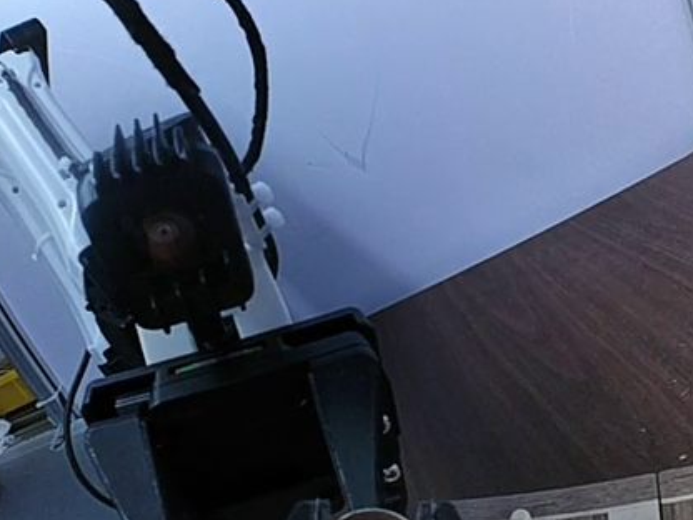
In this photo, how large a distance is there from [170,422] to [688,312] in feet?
1.340

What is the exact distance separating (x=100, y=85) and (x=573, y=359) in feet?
1.817

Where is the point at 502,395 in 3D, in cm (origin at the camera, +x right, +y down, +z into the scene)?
(12.2, 10.8, 42.8)

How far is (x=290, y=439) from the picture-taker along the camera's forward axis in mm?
175

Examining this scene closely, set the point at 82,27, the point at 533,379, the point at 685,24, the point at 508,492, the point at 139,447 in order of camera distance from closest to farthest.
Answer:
the point at 139,447
the point at 508,492
the point at 533,379
the point at 82,27
the point at 685,24

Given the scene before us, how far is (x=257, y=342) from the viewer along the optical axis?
18.5 cm

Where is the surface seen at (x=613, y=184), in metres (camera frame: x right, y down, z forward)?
(0.361, -0.099, 0.702)

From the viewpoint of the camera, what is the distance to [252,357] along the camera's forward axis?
0.176 m

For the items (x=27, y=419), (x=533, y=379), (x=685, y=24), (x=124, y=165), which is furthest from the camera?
(x=27, y=419)

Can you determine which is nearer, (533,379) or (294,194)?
(533,379)

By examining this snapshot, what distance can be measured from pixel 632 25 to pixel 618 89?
0.089 m

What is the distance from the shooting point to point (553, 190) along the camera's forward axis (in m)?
0.691

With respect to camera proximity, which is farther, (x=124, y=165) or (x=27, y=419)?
(x=27, y=419)

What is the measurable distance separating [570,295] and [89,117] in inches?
21.36

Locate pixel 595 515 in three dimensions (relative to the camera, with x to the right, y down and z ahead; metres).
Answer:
(0.134, 0.142, 0.268)

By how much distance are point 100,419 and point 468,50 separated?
22.98 inches

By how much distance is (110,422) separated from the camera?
0.502 feet

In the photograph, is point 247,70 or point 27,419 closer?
point 247,70

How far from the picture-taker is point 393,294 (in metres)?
0.708

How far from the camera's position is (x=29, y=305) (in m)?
0.631

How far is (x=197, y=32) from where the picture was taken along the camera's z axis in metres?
0.569

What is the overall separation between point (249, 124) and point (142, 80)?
13.1 centimetres

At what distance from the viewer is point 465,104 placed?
64.0cm
